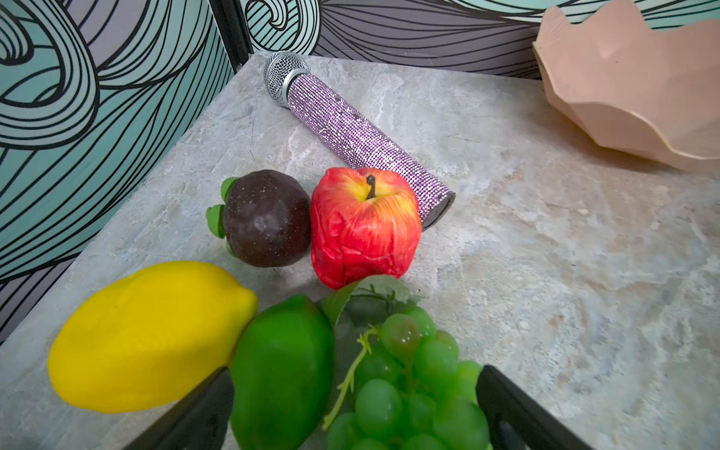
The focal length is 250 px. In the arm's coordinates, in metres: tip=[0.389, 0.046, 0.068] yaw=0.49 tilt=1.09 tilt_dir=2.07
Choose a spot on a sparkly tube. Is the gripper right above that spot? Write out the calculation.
Sparkly tube: at (348, 133)
Going straight down, the gripper lands at: (352, 378)
Gap right in the image: about -0.003 m
Gap up in the image: about 0.175 m
Image right, in the arm's axes = (cos(yaw), sin(yaw)) = (cos(0.49), sin(0.49)) = (0.882, 0.471)
Image up, in the arm's axes = (-sin(yaw), cos(yaw)) = (-0.471, 0.882)
Move = gap right * image right + gap up * image up = -0.003 * (0.882, 0.471) + 0.175 * (-0.471, 0.882) = (-0.085, 0.153) m
New position = tip + move = (0.389, 0.046) + (-0.085, 0.153) = (0.304, 0.199) m
Length of the move = sqrt((-0.085)^2 + 0.153^2) = 0.175 m
Lined up (within 0.02 m)? 0.175 >= 0.02, so no
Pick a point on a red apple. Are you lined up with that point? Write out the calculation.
Red apple: at (363, 207)
Going straight down, the gripper lands at: (352, 378)
Gap right in the image: about 0.006 m
Gap up in the image: about 0.074 m
Image right, in the arm's axes = (cos(yaw), sin(yaw)) = (cos(0.49), sin(0.49)) = (0.882, 0.471)
Image up, in the arm's axes = (-sin(yaw), cos(yaw)) = (-0.471, 0.882)
Move = gap right * image right + gap up * image up = 0.006 * (0.882, 0.471) + 0.074 * (-0.471, 0.882) = (-0.030, 0.068) m
New position = tip + move = (0.389, 0.046) + (-0.030, 0.068) = (0.359, 0.114) m
Length of the move = sqrt((-0.030)^2 + 0.068^2) = 0.074 m
Lined up (within 0.02 m)? 0.074 >= 0.02, so no
